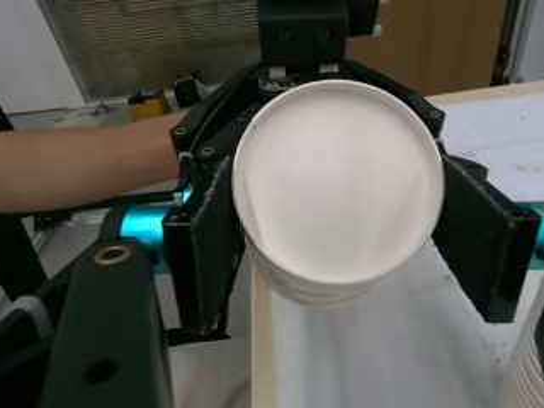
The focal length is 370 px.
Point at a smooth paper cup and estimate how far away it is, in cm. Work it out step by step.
Position in the image: (339, 172)
Edges: (310, 83), (367, 288)
Apparent size = √((367 − 310)² + (288 − 83)²) = 213 px
Real size ≈ 5.6 cm
Distance = focal length × real size ÷ apparent size = 370 × 5.6 ÷ 213 = 9.7 cm
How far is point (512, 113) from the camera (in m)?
0.513
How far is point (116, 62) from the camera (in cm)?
227.2
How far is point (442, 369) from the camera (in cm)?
23.4
